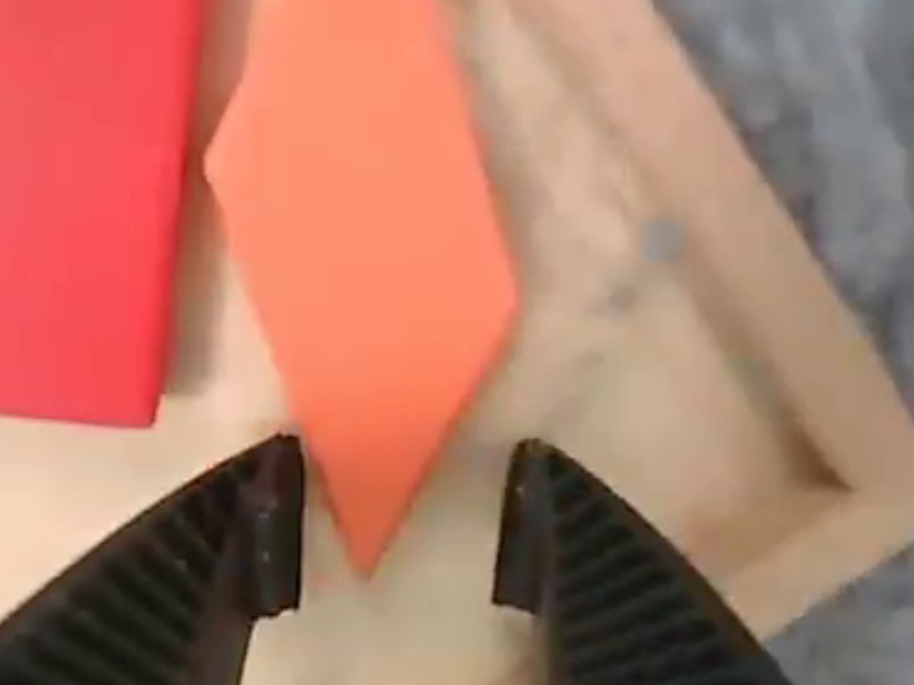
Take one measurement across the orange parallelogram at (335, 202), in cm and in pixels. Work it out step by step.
True size ≈ 2.7 cm
Edges: (227, 235), (482, 159)
Size in pixels = √((482 - 227)² + (235 - 159)²) = 266 px
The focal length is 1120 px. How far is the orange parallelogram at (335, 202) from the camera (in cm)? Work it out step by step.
Depth = focal length · true size / size in pixels = 1120 · 2.7 / 266 = 11.4 cm
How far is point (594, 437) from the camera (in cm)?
12.8
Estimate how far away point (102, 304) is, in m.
0.111
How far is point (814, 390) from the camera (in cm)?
12.0
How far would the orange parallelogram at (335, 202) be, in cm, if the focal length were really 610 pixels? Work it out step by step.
Depth = focal length · true size / size in pixels = 610 · 2.7 / 266 = 6.2 cm
